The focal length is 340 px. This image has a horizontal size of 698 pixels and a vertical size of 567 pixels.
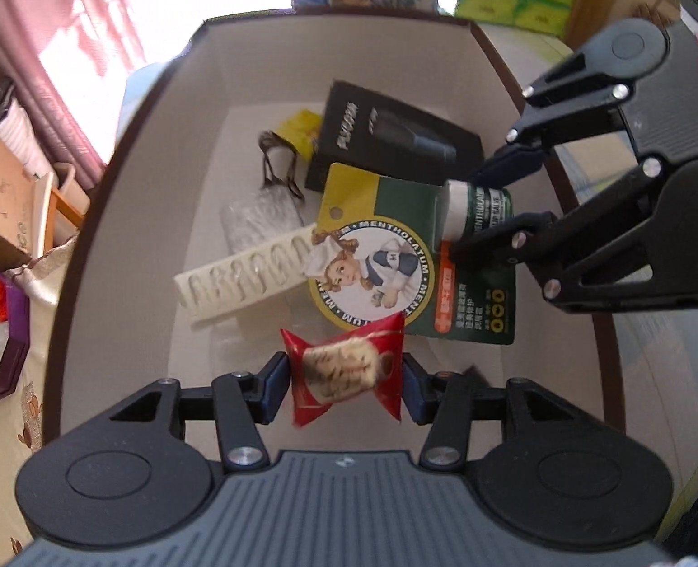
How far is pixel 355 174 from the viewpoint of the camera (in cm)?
18.3

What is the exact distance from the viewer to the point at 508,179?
0.152 meters

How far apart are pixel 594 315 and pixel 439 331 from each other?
0.256 feet

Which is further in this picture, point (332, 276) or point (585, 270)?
point (332, 276)

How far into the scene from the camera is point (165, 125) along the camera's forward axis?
0.635ft

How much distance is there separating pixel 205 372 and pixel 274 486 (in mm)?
187

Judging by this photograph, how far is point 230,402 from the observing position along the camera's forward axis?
8.3cm

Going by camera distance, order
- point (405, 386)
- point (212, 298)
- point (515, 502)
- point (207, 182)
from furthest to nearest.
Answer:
point (207, 182) > point (212, 298) > point (405, 386) > point (515, 502)

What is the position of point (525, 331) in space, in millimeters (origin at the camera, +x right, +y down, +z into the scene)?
(111, 31, 191)

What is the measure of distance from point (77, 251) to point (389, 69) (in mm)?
304

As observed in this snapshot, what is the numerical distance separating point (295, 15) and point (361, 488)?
1.067 ft

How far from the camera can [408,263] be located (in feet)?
0.556

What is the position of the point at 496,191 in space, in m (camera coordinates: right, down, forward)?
(0.073, -0.045, 0.152)

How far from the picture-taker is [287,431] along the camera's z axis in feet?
0.660

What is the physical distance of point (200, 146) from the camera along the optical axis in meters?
0.258

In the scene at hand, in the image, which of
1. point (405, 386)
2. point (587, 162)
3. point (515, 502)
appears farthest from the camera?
point (587, 162)

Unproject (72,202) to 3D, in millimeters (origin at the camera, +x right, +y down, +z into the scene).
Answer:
(-1130, -325, 1001)

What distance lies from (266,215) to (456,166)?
143mm

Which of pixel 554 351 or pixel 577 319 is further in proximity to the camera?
pixel 554 351

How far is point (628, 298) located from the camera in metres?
0.075

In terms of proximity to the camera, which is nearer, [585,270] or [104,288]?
[585,270]

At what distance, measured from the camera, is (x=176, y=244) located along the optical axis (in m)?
0.231

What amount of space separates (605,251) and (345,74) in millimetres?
297
